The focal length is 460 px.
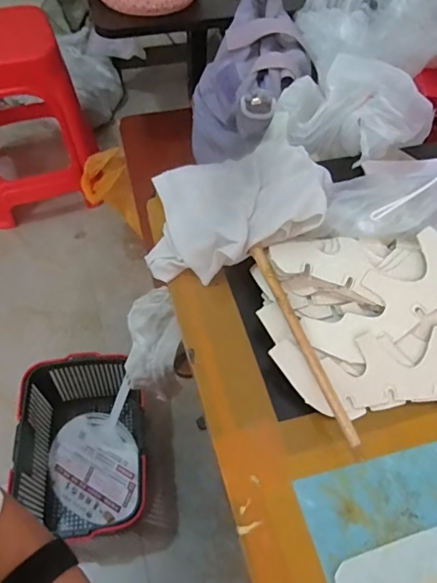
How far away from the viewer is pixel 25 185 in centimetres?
140.1

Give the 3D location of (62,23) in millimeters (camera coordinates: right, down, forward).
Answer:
(-712, -1219, 2079)

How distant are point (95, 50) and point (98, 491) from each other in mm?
1561

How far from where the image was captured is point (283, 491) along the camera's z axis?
0.322m

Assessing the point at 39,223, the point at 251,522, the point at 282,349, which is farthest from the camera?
the point at 39,223

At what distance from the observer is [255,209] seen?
0.414 meters

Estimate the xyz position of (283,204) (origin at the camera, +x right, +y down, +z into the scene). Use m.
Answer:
(0.056, -0.075, 0.402)

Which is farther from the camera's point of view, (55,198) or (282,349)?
(55,198)

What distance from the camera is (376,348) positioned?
14.32 inches

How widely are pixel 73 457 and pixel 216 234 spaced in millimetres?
777

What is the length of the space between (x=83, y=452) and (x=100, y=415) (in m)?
0.084

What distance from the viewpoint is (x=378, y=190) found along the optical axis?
39.1 cm

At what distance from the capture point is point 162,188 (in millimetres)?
474

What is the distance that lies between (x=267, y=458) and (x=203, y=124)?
0.572 m

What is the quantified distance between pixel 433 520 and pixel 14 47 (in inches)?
54.42

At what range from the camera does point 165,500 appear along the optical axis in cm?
101.0

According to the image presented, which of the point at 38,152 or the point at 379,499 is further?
the point at 38,152

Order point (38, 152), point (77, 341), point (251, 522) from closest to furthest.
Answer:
point (251, 522) → point (77, 341) → point (38, 152)

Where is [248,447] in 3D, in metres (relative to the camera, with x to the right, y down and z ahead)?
(0.022, 0.114, 0.338)

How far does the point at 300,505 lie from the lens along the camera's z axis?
1.041 ft

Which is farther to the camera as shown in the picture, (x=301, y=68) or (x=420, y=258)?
(x=301, y=68)

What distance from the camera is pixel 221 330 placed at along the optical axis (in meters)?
0.397

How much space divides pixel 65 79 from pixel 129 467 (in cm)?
103.4
